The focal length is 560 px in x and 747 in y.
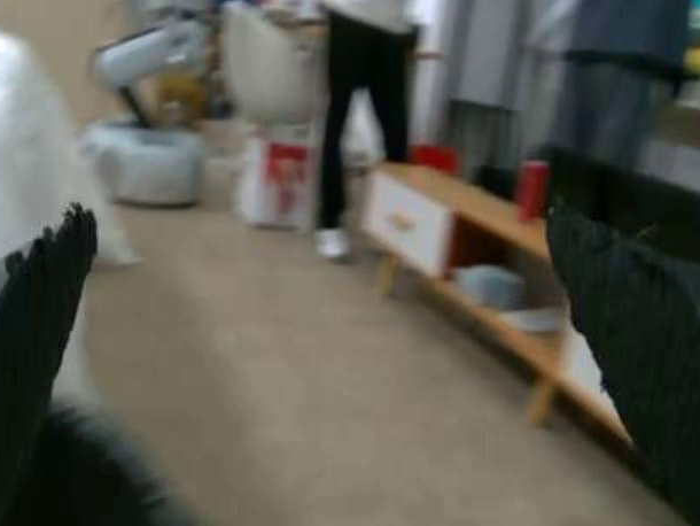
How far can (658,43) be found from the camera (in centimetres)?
190.0

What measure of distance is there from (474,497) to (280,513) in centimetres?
42.5

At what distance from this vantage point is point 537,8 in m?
3.916

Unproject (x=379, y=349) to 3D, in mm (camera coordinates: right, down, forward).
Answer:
(79, 188, 1691)

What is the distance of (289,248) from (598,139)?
115.2 cm

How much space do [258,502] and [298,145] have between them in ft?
5.057

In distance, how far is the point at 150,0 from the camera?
2337 millimetres

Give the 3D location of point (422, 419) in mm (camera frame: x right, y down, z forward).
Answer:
(172, 285, 1423)

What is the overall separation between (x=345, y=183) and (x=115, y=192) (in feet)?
3.097

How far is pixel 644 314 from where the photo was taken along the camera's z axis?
107 millimetres

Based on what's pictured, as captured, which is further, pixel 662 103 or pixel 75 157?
pixel 662 103

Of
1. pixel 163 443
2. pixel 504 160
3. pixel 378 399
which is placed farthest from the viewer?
pixel 504 160

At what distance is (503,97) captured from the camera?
385.4 centimetres

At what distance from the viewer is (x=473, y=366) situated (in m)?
1.763

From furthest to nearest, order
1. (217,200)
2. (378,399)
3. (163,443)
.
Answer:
(217,200) > (378,399) > (163,443)

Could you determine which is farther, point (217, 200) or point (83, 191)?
point (217, 200)

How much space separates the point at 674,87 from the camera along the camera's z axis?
1.973 meters

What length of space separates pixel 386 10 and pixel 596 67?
0.755 m

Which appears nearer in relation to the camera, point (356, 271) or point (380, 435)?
point (380, 435)

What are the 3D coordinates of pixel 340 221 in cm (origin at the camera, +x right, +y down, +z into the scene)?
(-4.8, -13.4, 230.5)

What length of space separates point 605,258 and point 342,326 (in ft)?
5.446

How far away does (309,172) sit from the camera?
95.67 inches

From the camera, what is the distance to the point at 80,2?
3.102m
